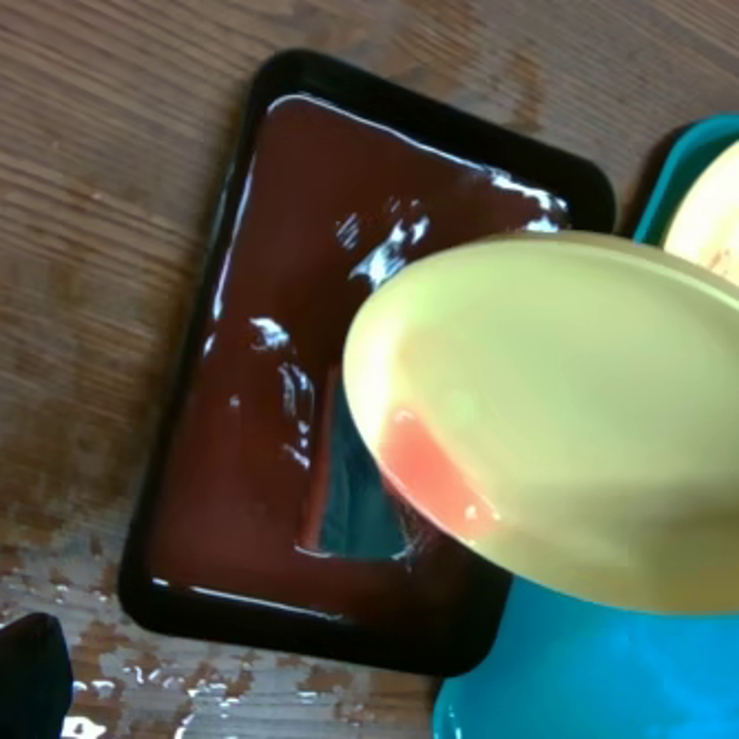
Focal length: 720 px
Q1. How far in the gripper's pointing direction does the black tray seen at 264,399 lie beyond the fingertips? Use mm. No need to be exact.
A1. The forward offset of the black tray seen at 264,399 from the gripper's fingertips along the approach axis is 252 mm.

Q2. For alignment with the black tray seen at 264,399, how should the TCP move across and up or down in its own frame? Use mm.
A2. The alignment correction needed for the black tray seen at 264,399 in gripper coordinates is 78 mm to the left and 86 mm down.

